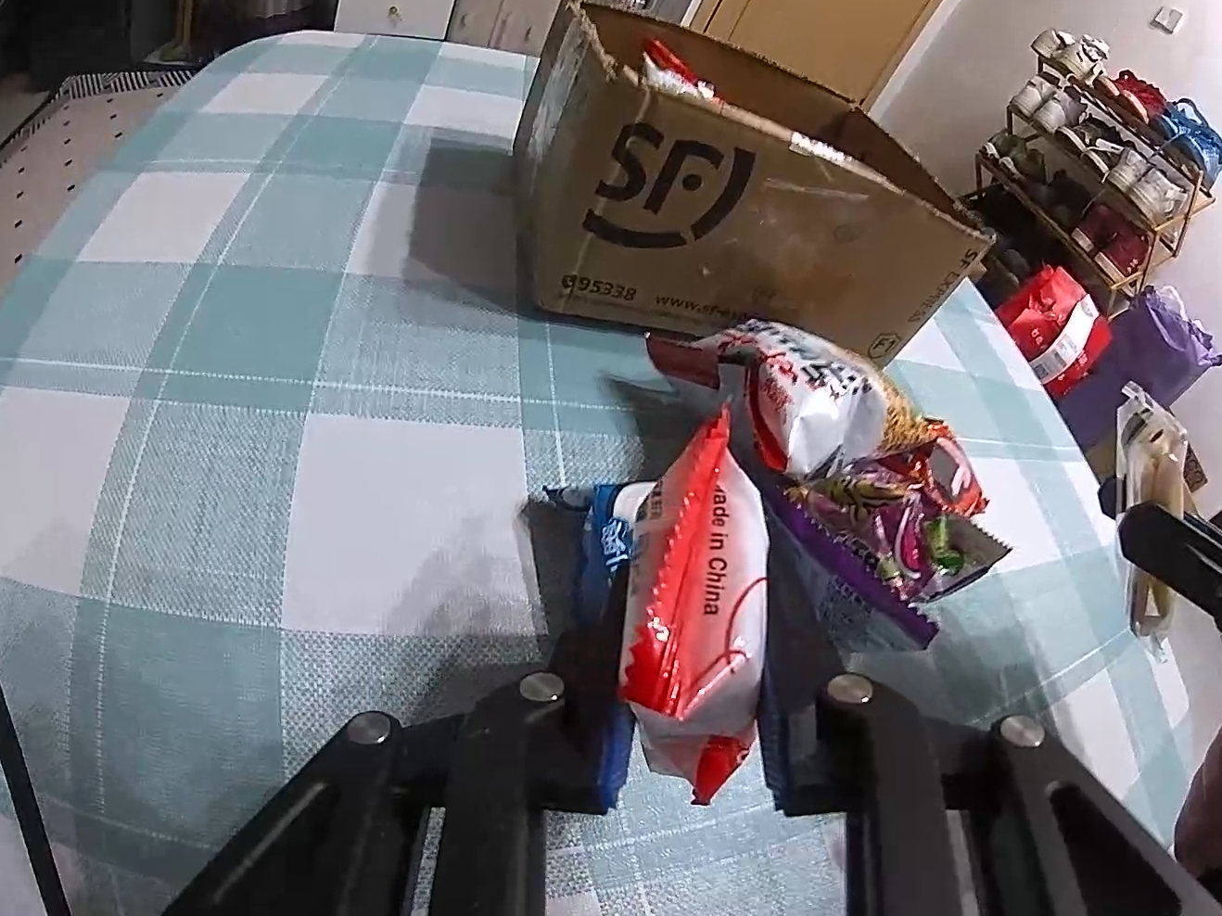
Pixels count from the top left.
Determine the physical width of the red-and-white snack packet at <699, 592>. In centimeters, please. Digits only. 2.2
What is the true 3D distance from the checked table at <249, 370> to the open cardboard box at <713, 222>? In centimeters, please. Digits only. 18.0
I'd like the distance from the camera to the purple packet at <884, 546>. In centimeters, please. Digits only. 16.0
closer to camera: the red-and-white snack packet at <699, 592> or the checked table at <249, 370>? red-and-white snack packet
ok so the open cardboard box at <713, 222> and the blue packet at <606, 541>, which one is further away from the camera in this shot open cardboard box
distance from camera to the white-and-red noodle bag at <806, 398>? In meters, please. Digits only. 0.181
